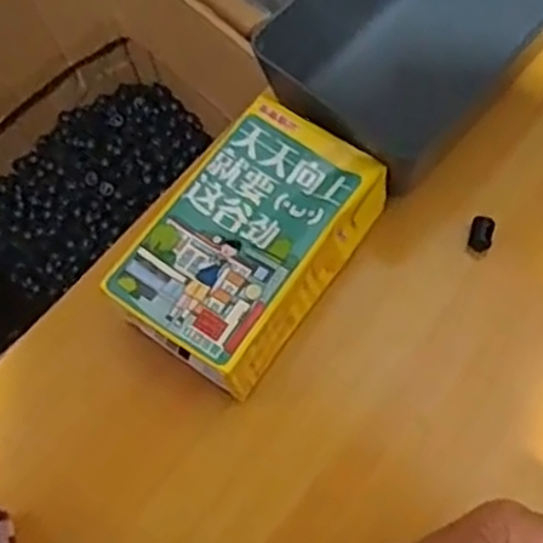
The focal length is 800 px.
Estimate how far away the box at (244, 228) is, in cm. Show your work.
Endpoints: (326, 131), (166, 349)
True size: about 11.2 cm
Size in the image = sqrt((326 - 166)^2 + (349 - 131)^2) = 270 px
Distance from the camera = focal length * true size / size in the image = 800 * 11.2 / 270 = 33.2 cm
